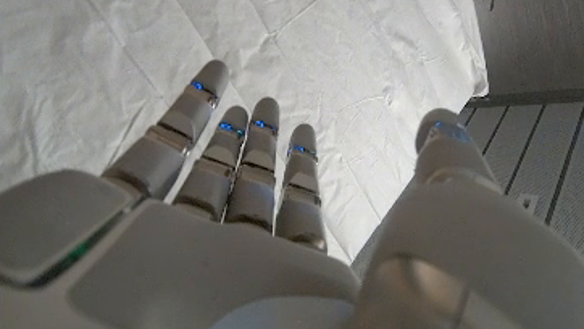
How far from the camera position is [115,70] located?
1.635ft

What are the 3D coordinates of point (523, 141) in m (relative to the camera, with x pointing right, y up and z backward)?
(1.171, 0.112, -1.756)

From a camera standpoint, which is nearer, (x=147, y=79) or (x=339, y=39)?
(x=147, y=79)

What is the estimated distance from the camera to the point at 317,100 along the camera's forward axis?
0.73 meters

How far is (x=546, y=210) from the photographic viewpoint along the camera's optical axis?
1455 millimetres

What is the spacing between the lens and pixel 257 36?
25.10 inches

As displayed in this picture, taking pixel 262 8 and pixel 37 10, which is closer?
pixel 37 10

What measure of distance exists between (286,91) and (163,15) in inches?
9.77

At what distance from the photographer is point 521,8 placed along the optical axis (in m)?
1.67

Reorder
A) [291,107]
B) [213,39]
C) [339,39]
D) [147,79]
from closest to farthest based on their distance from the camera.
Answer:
[147,79] < [213,39] < [291,107] < [339,39]

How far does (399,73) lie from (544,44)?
1.36 meters

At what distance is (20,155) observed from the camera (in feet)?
1.44

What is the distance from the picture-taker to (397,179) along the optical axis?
2.986 feet

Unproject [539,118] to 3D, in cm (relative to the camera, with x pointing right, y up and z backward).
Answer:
(129.8, 22.5, -180.8)

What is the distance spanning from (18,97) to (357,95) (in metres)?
0.60

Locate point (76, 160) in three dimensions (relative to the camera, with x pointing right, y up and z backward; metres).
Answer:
(-0.279, 0.007, -0.477)

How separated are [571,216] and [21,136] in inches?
67.95

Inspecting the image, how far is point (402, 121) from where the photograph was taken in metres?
0.91

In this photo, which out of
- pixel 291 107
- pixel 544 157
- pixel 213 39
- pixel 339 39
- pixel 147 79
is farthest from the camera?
pixel 544 157

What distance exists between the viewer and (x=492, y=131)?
1891mm

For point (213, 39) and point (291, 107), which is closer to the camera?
point (213, 39)

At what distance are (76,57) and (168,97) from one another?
12.6 cm

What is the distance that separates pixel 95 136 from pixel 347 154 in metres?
0.49
